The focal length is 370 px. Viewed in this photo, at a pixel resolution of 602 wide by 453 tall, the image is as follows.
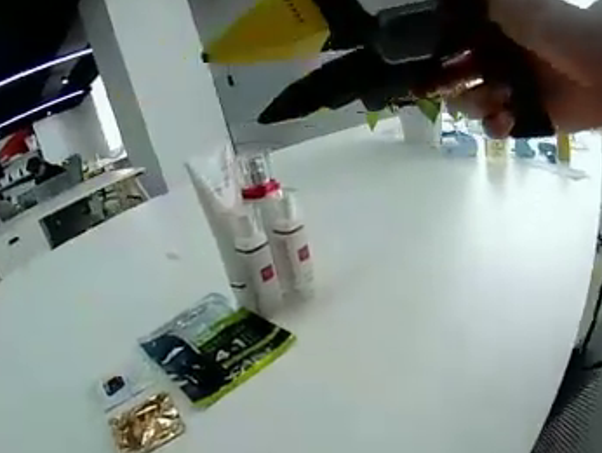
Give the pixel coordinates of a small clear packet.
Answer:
[113, 387]

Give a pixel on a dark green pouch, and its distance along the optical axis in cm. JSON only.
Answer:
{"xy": [218, 349], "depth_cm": 34.4}

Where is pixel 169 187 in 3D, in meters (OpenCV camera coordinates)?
(-0.994, -0.331, 2.715)

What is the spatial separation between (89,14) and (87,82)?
3.144m

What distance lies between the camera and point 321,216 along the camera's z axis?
64.9 cm

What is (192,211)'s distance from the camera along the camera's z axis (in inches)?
34.46

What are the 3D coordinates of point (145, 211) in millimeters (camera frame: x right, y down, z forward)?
(-452, -57, 1017)

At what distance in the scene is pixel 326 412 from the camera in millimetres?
256

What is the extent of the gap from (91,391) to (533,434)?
417 millimetres

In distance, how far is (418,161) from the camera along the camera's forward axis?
3.067ft

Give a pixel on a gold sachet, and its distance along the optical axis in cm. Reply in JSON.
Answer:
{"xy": [145, 424], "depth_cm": 26.1}

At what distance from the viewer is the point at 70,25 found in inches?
124.76

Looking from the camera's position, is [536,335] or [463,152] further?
[463,152]

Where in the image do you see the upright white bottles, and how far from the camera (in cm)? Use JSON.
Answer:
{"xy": [267, 269], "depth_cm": 37.4}

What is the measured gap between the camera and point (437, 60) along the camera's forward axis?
187 millimetres

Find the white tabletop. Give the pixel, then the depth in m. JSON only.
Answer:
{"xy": [427, 345], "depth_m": 0.306}

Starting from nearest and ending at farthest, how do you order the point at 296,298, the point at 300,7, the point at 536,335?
the point at 300,7
the point at 536,335
the point at 296,298

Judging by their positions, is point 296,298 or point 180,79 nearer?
point 296,298

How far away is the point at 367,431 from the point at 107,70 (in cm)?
317.3

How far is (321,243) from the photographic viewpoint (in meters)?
0.545

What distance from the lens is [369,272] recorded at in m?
0.441

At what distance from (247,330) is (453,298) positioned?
0.222 m
